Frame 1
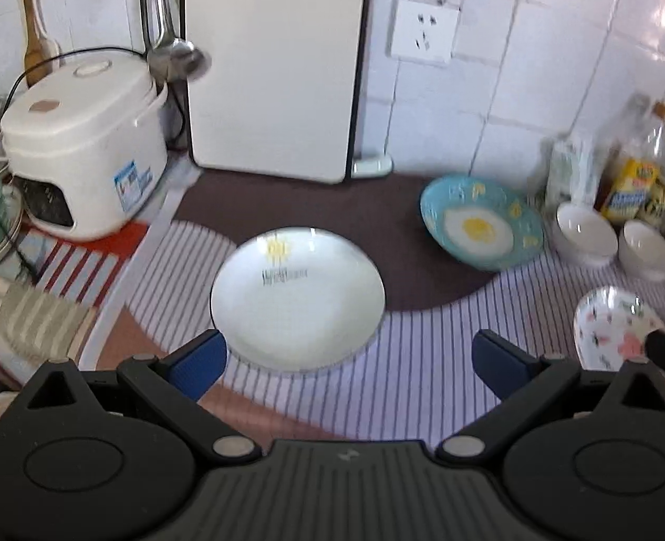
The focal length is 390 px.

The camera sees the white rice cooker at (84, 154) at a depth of 393 mm.
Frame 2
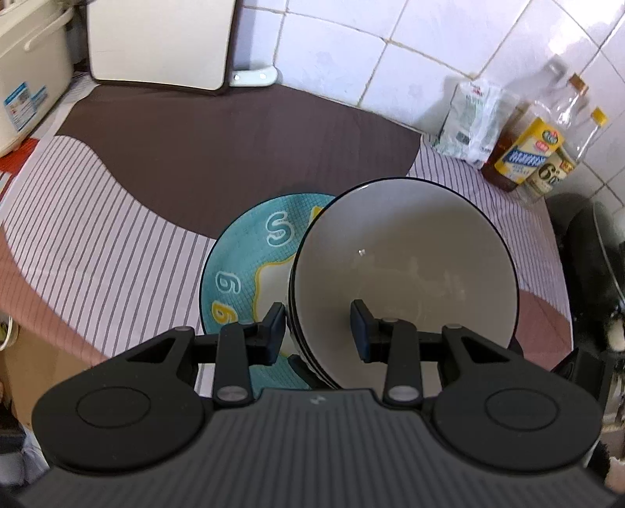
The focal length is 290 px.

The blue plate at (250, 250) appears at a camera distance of 248 mm.
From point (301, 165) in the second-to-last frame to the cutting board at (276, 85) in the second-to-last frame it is 132 mm.
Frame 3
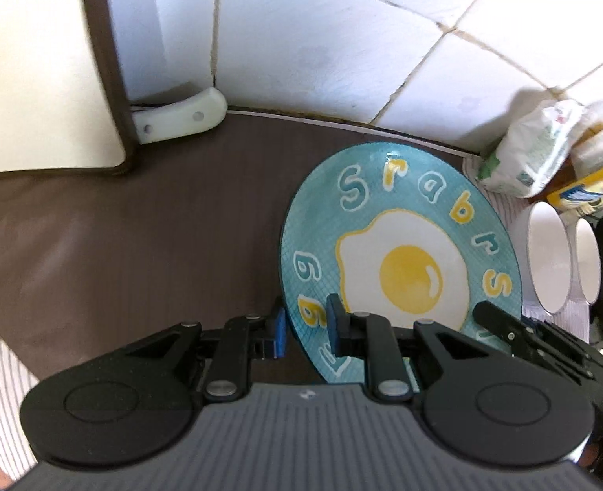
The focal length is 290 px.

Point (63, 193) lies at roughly 177 mm from the camera.
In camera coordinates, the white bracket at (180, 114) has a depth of 185 mm.
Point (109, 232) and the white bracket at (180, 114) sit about 102 mm from each other.
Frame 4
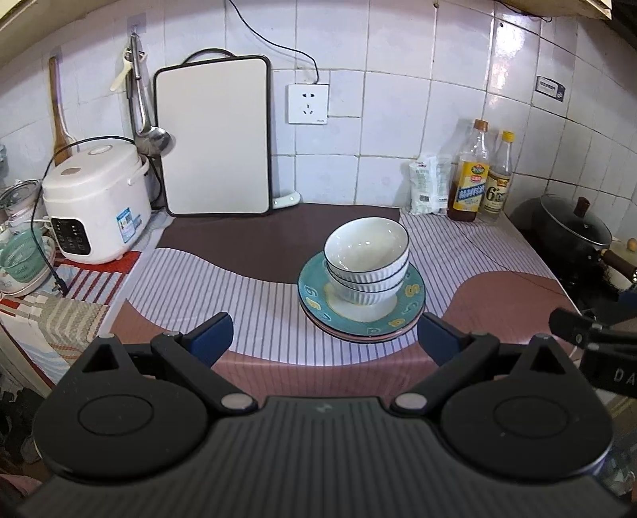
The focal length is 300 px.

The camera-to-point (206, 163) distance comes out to 615 mm.
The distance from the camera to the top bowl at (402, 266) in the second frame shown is 178 mm.
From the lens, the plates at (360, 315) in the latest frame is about 425 mm away.
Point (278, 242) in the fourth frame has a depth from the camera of 599 mm.
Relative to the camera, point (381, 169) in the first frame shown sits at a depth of 603 mm.
